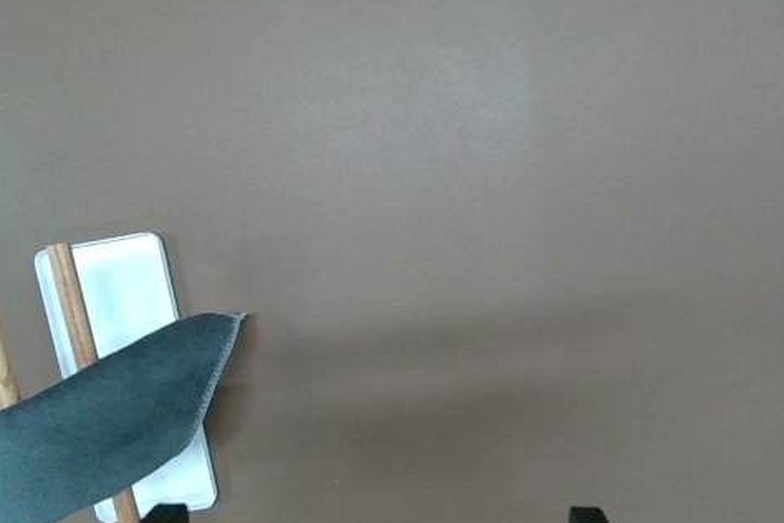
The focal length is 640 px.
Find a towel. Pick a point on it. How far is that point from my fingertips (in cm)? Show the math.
Where the fingertips would meet: pixel (383, 517), depth ~ 16.4 cm
Towel: pixel (23, 465), depth ~ 40.7 cm
Ahead = object depth - fingertip depth = 40.7 - 16.4 = 24.3 cm
Right of the fingertips ~ -24.6 cm
Down from the fingertips ~ 6.0 cm
Total distance = sqrt(ahead**2 + right**2 + down**2) = sqrt(24.3**2 + (-24.6)**2 + 6.0**2) = 35.1 cm
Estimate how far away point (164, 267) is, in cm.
52.8
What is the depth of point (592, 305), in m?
0.526
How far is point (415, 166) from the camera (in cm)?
51.5
